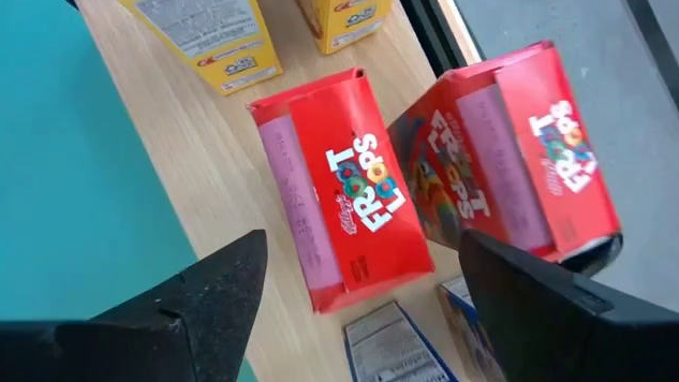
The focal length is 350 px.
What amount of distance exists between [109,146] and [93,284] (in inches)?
4.19

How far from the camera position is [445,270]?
23.7 cm

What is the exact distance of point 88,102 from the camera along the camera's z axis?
268 millimetres

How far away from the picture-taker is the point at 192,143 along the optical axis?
0.752 feet

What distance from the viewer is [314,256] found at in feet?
0.36

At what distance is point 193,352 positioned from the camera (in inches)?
2.48

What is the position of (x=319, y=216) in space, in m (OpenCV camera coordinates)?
(-0.006, 0.008, 0.110)

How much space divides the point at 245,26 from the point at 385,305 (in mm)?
182

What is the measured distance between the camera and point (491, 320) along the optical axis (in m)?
0.09

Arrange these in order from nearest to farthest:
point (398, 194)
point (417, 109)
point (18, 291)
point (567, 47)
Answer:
point (398, 194), point (417, 109), point (18, 291), point (567, 47)

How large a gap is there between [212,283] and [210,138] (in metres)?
0.18

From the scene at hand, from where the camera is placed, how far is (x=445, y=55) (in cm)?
26.7

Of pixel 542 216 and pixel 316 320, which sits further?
pixel 316 320

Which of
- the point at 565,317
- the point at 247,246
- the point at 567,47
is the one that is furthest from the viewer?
the point at 567,47

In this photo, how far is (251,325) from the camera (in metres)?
0.09

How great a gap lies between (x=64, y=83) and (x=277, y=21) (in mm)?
176

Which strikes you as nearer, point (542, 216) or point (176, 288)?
point (176, 288)

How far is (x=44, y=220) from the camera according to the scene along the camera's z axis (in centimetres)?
26.4

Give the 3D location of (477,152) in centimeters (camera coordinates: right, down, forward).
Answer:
(4.7, -1.3, 11.9)

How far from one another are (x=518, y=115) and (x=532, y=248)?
4.4 centimetres

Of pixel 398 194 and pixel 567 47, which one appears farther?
pixel 567 47

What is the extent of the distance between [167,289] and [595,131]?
4.666ft

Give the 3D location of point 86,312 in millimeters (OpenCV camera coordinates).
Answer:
(-193, 93, 264)
